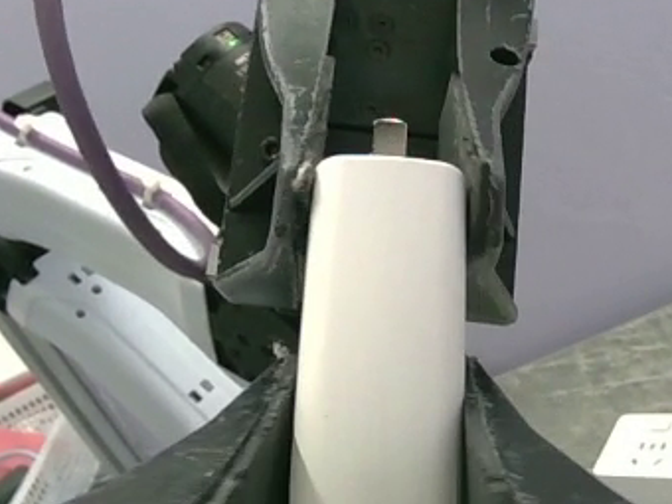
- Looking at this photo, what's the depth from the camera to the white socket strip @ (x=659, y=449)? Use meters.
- ~0.428 m
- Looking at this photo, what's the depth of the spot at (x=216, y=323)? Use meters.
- ~0.355 m
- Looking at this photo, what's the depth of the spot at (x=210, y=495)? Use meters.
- ~0.084 m
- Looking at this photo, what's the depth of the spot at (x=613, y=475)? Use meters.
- ~0.429 m
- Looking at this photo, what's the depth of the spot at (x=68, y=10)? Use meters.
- ~0.669 m
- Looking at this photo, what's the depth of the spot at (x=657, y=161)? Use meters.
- ~0.718 m
